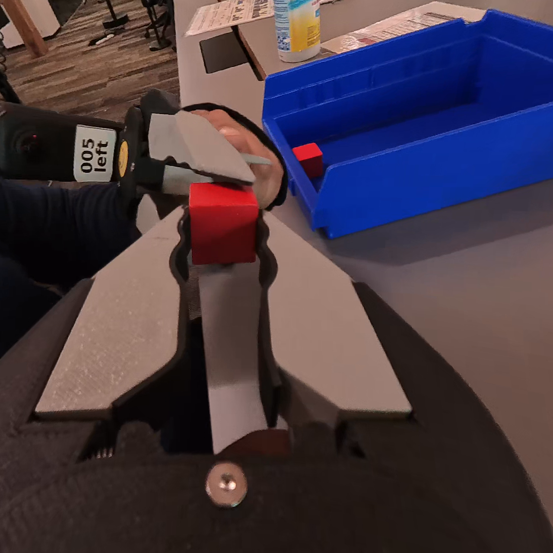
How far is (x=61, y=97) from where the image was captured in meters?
2.83

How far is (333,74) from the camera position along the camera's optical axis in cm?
43.2

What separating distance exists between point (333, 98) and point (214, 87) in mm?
332

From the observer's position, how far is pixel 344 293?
0.312 ft

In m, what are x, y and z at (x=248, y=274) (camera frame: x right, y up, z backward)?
(-0.032, 0.004, -0.358)

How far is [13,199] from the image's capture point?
0.33 m

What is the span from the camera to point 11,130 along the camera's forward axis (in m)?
0.18

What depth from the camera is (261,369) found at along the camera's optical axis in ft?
0.26

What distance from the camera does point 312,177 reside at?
0.44 meters

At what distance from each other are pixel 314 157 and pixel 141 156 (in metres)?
0.26

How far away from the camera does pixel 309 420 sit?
0.239 ft

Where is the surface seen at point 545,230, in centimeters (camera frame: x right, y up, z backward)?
(23.8, 4.7, -35.4)

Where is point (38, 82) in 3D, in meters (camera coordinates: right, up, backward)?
(-2.575, 2.109, -3.222)

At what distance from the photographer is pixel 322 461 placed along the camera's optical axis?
0.06 metres

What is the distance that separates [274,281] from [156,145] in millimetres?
129

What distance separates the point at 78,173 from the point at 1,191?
7.00 inches
